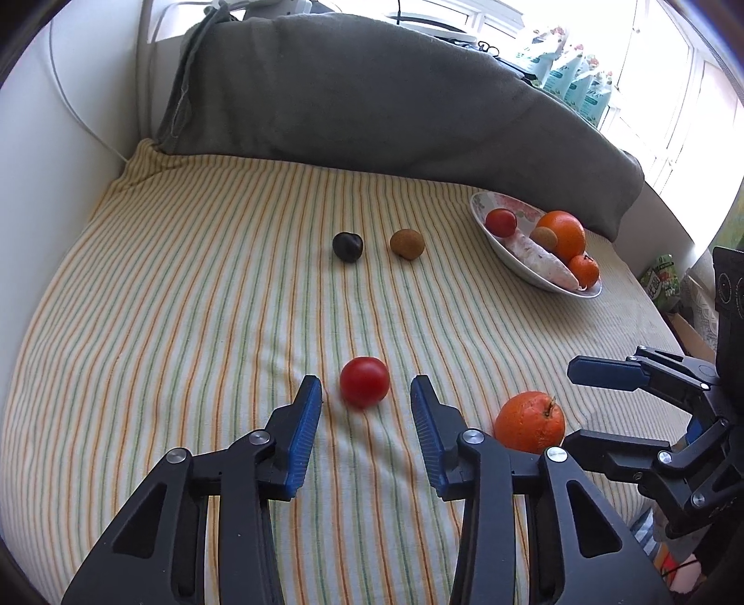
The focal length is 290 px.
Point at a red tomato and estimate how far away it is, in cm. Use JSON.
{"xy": [365, 382], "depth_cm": 12.9}
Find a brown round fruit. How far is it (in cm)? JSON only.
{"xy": [406, 243], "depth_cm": 21.9}
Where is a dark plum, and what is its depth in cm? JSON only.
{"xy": [347, 246], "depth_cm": 20.6}
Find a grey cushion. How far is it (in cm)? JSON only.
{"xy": [372, 92], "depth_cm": 24.1}
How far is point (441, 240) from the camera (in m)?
0.259
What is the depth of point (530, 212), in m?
0.318
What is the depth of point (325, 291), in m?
0.189
